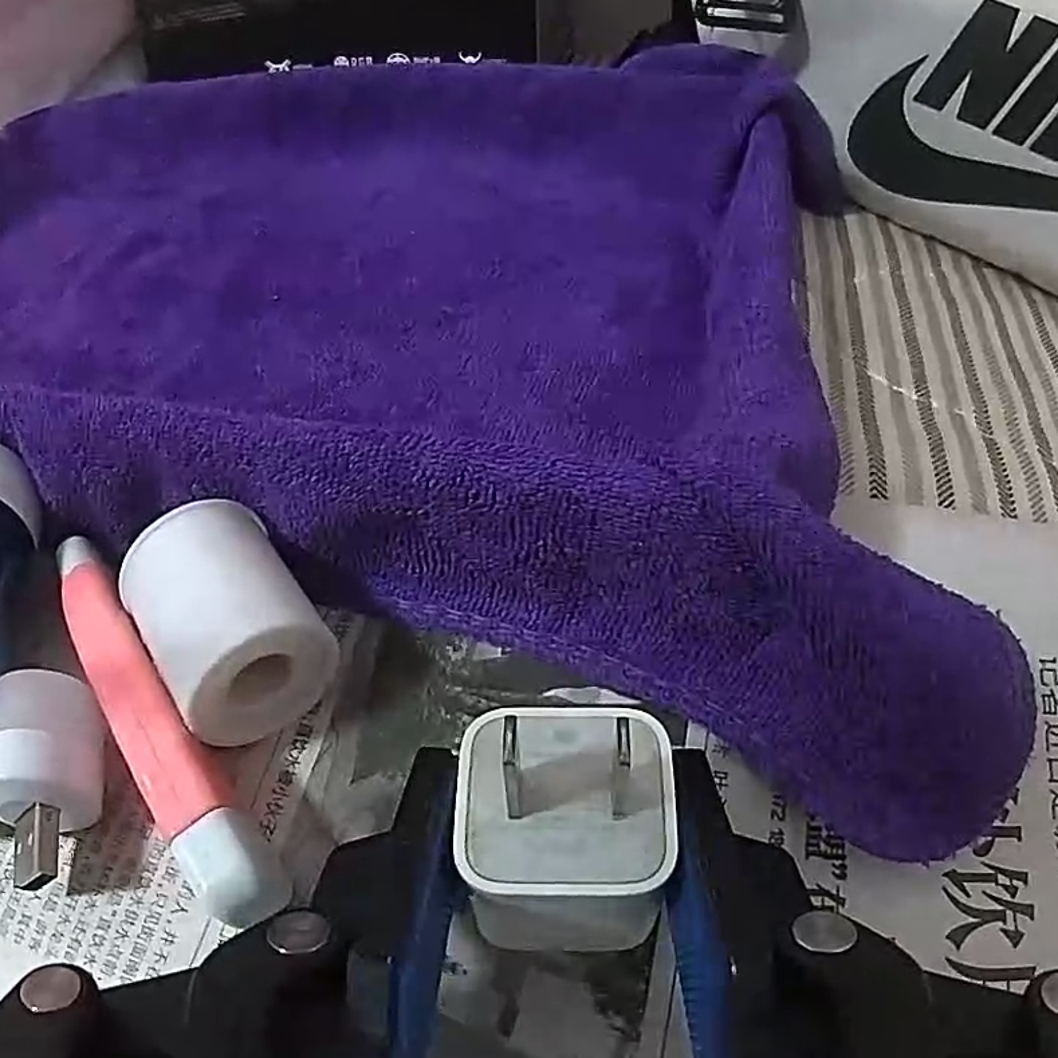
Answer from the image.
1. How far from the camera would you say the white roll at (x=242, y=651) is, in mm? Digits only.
115
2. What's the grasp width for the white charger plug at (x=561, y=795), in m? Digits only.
0.027
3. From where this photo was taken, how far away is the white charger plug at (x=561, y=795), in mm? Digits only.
97
